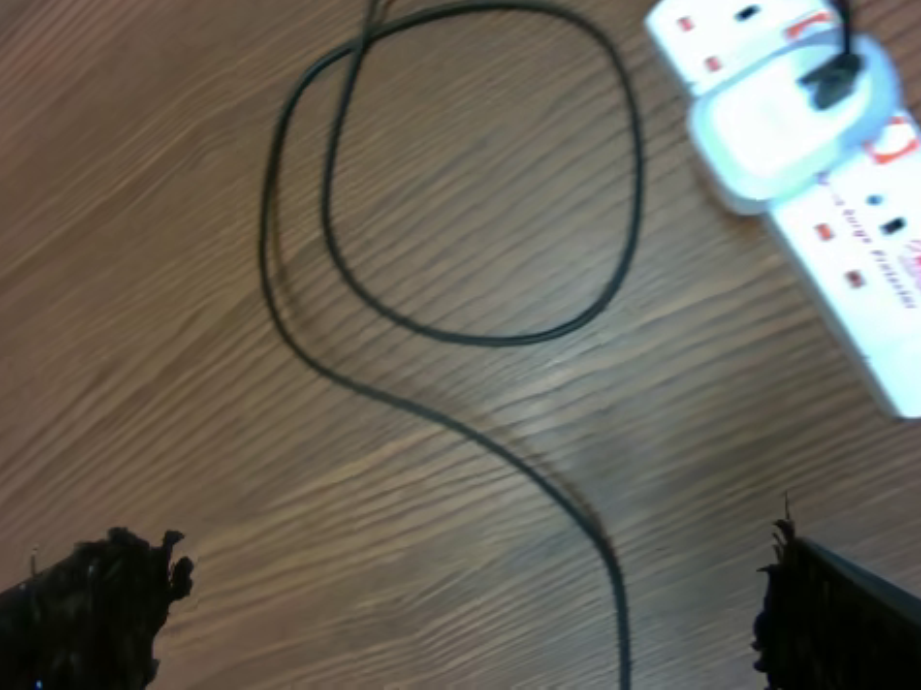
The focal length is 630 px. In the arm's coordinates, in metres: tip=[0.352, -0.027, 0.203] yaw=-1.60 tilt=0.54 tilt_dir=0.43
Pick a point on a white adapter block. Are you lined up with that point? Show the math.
White adapter block: at (788, 117)
Spot straight below the gripper: (589, 434)
Offset right in the picture ~ 0.078 m
Offset up in the picture ~ 0.122 m
Picture right, in the arm's axes = (cos(yaw), sin(yaw)) = (cos(-1.60), sin(-1.60)) = (-0.029, -1.000)
Picture up, in the arm's axes = (-sin(yaw), cos(yaw)) = (1.000, -0.029)
Move = offset right * picture right + offset up * picture up = 0.078 * (-0.029, -1.000) + 0.122 * (1.000, -0.029) = (0.120, -0.082) m
Goal = tip + move = (0.352, -0.027) + (0.120, -0.082) = (0.472, -0.109) m
Length of the move = sqrt(0.120**2 + (-0.082)**2) = 0.145 m
Lined up (within 0.02 m)? 0.145 >= 0.02, so no
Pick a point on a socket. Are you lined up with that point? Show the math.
Socket: at (914, 254)
Spot straight below the gripper: (589, 434)
Offset right in the picture ~ 0.129 m
Offset up in the picture ~ 0.075 m
Picture right, in the arm's axes = (cos(yaw), sin(yaw)) = (cos(-1.60), sin(-1.60)) = (-0.029, -1.000)
Picture up, in the arm's axes = (-sin(yaw), cos(yaw)) = (1.000, -0.029)
Move = offset right * picture right + offset up * picture up = 0.129 * (-0.029, -1.000) + 0.075 * (1.000, -0.029) = (0.071, -0.131) m
Goal = tip + move = (0.352, -0.027) + (0.071, -0.131) = (0.423, -0.158) m
Length of the move = sqrt(0.071**2 + (-0.131)**2) = 0.149 m
Lined up (within 0.02 m)? 0.149 >= 0.02, so no
